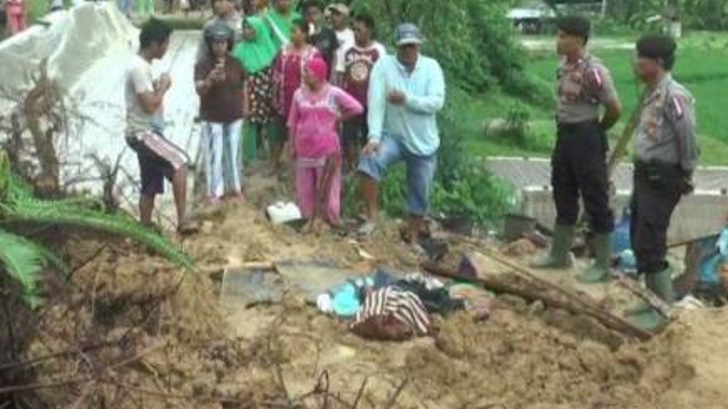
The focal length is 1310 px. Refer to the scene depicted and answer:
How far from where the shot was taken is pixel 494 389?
5329 millimetres

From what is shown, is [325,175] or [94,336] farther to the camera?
[325,175]

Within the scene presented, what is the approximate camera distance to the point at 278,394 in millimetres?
4646

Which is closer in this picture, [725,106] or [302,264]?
[302,264]

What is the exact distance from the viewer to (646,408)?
15.5ft

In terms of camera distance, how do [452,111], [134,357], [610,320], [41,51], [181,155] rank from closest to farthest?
1. [134,357]
2. [610,320]
3. [181,155]
4. [452,111]
5. [41,51]

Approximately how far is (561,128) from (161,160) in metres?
2.56

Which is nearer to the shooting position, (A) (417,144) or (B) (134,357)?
(B) (134,357)

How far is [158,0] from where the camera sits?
35.3 meters

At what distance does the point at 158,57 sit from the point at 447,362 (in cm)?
370

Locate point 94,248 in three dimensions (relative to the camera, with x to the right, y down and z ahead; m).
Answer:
(-1.04, 0.17, 5.04)

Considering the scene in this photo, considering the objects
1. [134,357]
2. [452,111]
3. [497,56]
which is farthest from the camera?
[497,56]

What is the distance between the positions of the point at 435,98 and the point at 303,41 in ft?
7.16

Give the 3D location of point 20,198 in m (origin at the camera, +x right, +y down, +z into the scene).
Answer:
(-0.94, -0.02, 3.59)

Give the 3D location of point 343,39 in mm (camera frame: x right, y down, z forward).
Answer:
(-172, -1412, 11195)

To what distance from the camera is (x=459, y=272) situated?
7427 millimetres

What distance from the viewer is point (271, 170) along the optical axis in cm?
1153

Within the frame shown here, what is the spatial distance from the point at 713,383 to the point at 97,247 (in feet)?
7.60

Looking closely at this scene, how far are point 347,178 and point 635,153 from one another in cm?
384

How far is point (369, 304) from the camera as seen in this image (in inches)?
242

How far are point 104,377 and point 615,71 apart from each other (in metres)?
31.9

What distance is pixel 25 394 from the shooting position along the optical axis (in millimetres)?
3708

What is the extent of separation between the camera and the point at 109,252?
534 cm
